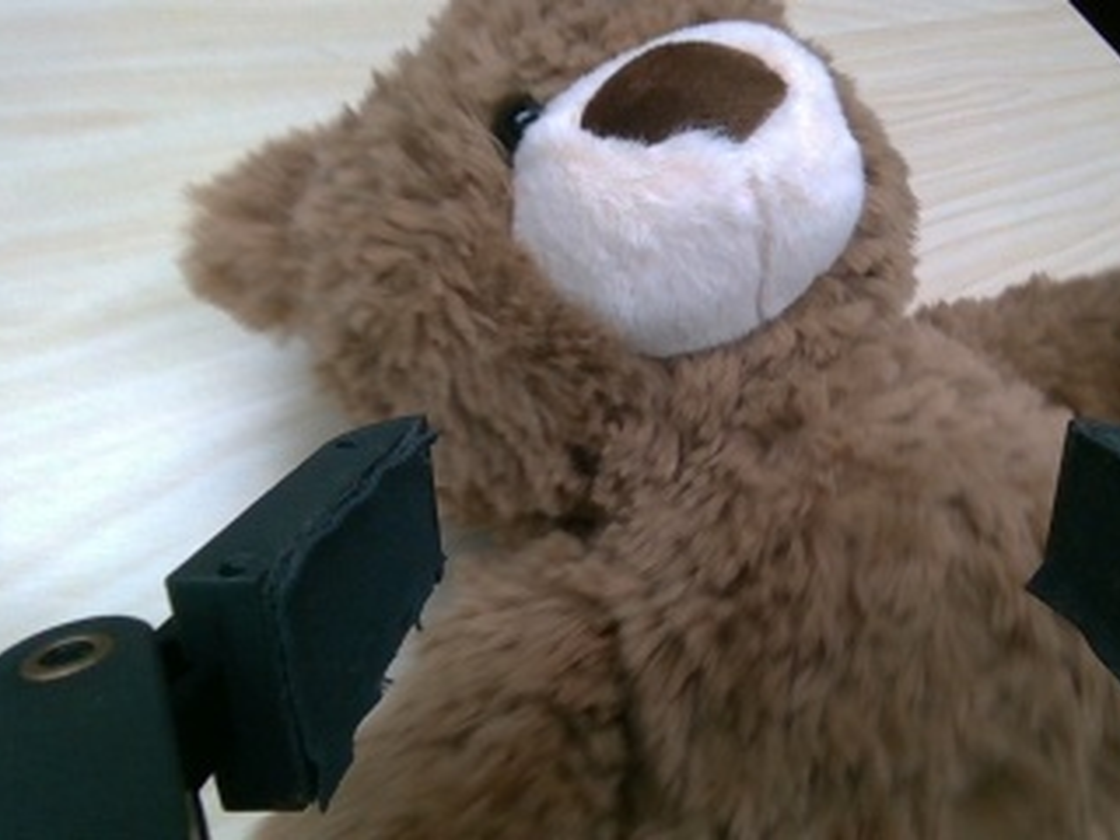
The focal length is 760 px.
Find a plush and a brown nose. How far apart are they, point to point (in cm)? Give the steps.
Plush: at (575, 250), depth ≈ 15.6 cm
Brown nose: at (694, 85), depth ≈ 15.8 cm
Offset in the image plane ≈ 4.3 cm
Depth offset = 15.8 − 15.6 = 0.2 cm
Straight-line distance = √(offset in the image plane² + depth offset²) = √(4.3² + 0.2²) = 4.3 cm
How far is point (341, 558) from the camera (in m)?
0.07
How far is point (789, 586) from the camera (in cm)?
14.2
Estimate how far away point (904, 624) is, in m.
0.14
